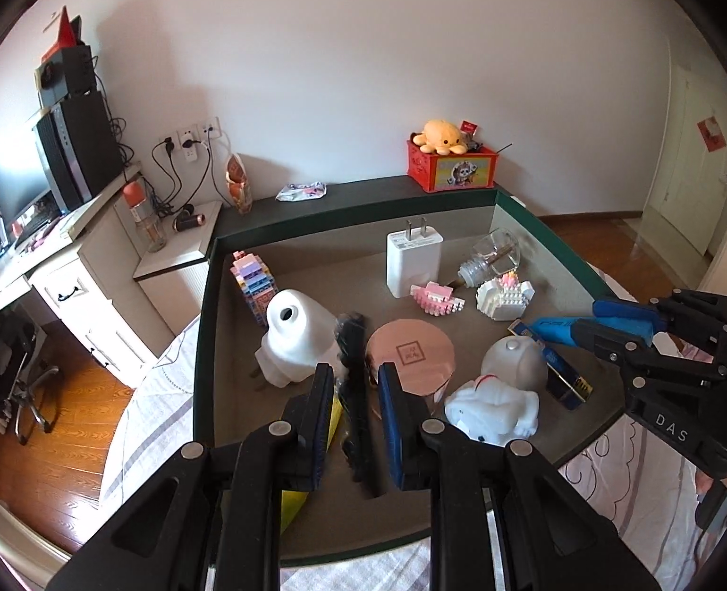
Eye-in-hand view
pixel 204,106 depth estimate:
30.8 inches
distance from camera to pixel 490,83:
37.8 inches
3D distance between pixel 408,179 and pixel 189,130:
36.2 inches
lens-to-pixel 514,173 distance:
52.1 inches
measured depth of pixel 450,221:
10.9 inches
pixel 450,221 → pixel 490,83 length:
48.0 inches
